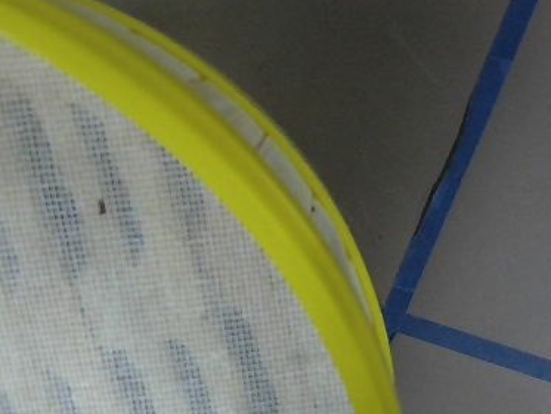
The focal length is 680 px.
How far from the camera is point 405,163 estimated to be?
276 millimetres

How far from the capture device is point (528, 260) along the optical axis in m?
0.28

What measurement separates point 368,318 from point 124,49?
2.51 inches

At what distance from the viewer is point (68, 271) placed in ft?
0.53

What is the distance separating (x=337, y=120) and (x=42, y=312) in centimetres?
14.7

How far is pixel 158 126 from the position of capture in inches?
4.43

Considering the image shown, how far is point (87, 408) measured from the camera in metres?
0.17

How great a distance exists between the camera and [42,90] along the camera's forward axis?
14.5cm

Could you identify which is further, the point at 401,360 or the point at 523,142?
the point at 401,360

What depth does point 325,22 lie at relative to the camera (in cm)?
26.3

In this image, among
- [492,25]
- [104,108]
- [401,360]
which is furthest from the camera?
[401,360]

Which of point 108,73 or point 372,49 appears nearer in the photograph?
point 108,73

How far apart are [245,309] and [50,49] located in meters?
0.07

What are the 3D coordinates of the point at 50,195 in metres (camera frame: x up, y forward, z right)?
(0.002, 0.155, -0.049)

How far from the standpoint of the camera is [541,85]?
0.26 m

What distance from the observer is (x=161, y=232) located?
0.15m

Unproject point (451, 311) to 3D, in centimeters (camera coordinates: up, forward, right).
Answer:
(-4.5, 29.2, 7.7)

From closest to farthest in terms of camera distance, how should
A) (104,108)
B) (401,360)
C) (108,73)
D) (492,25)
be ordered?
(108,73) → (104,108) → (492,25) → (401,360)

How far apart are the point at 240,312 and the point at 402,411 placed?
0.18 m

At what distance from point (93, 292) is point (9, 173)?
3.2cm

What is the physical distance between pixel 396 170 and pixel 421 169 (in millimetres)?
10

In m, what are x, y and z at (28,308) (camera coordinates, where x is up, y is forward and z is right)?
(-0.023, 0.163, -0.056)

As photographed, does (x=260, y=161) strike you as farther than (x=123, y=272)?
No
